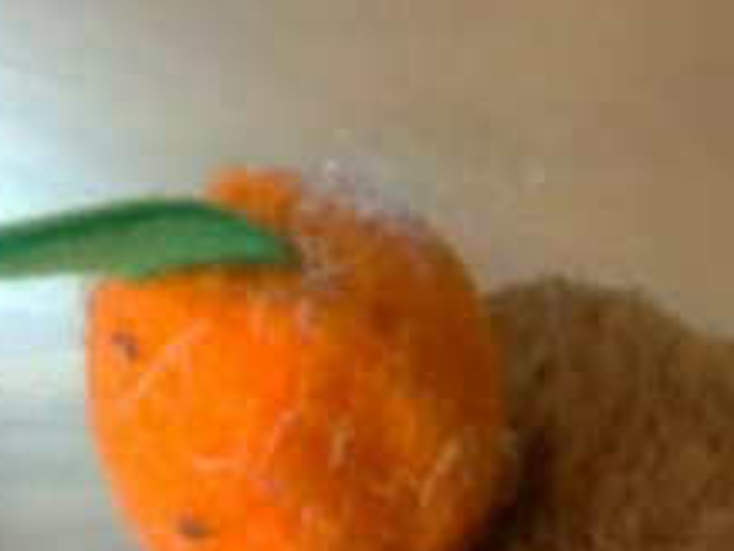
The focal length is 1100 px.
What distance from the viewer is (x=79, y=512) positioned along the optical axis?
290 mm

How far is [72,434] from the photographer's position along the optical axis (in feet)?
0.946

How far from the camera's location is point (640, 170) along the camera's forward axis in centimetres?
24.4

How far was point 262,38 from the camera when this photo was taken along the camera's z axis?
0.268 meters

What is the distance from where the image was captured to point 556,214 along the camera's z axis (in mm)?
250

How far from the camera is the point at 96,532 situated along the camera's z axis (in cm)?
28.9

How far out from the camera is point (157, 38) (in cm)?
27.5

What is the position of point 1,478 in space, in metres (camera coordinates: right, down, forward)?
(-0.091, 0.052, 0.295)

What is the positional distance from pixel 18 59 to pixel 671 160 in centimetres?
15.8

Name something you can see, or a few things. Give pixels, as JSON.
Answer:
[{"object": "orange ball", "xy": [295, 441]}, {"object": "green leaf", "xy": [99, 248]}]

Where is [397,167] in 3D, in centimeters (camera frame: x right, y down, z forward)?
(0.8, -2.5, 26.1)

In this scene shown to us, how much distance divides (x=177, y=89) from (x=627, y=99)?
106 millimetres

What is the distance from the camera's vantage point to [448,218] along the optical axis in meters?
0.258
